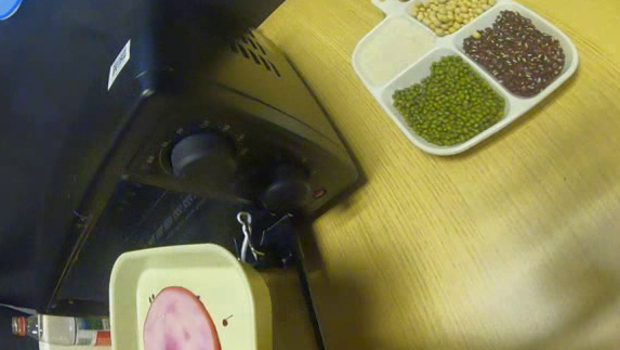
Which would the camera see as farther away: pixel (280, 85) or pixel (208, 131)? Pixel (280, 85).
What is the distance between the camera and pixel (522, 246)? About 181 millimetres.
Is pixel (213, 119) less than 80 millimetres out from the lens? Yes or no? No.
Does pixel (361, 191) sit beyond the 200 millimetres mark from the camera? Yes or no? Yes.
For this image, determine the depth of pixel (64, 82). About 447 millimetres.
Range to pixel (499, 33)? About 214 millimetres.
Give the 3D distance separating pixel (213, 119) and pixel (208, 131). About 8 millimetres.
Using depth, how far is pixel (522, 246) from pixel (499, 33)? About 173 millimetres.
